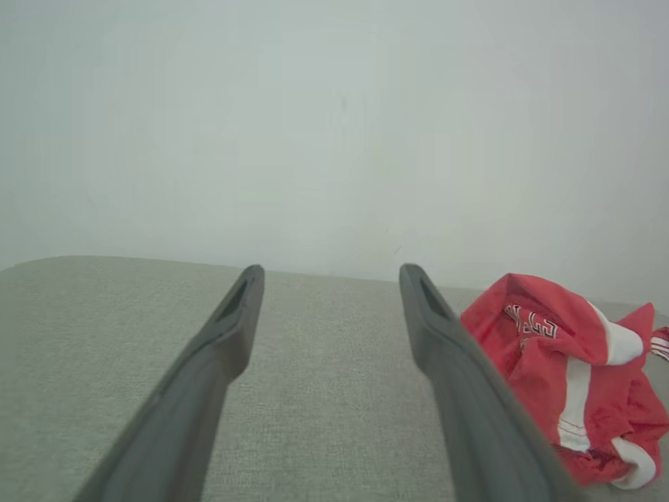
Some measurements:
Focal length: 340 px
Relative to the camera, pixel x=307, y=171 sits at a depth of 598 millimeters.
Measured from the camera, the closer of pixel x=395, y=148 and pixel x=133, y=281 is pixel x=133, y=281.
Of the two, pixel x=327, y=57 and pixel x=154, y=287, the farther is pixel x=327, y=57.
